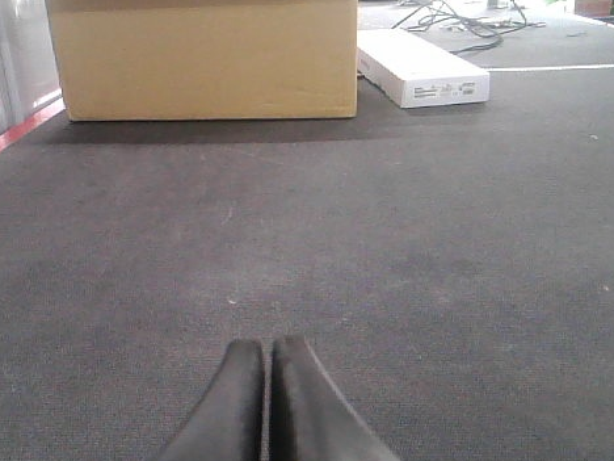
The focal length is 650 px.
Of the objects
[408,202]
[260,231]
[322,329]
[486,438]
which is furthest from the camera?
[408,202]

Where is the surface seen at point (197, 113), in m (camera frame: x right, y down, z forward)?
(-0.170, -0.181, 0.988)

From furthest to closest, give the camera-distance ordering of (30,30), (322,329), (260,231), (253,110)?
1. (30,30)
2. (253,110)
3. (260,231)
4. (322,329)

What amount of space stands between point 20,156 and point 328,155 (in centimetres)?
41.8

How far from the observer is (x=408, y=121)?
37.78 inches

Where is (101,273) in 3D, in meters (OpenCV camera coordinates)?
(-0.173, 0.037, 0.536)

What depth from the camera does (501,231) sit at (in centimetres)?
59.6

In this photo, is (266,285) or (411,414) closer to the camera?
(411,414)

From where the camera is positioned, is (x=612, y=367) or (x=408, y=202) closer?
(x=612, y=367)

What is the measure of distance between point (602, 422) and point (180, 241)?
0.370m

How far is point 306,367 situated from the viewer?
10.6 centimetres

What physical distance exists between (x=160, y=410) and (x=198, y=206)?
323 millimetres

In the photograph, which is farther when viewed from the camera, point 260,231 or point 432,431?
point 260,231

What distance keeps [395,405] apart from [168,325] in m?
0.174

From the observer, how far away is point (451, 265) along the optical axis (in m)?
0.534

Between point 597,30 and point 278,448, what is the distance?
1880 millimetres

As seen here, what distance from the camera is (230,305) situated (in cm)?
48.5

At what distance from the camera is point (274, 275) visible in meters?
0.526

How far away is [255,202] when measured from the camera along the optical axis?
67.6 cm

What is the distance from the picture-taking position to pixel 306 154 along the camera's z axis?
32.63 inches

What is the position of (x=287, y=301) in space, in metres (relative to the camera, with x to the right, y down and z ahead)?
(-0.015, 0.054, 0.487)

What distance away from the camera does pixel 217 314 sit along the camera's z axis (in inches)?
18.63

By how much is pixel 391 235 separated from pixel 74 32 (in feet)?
2.033
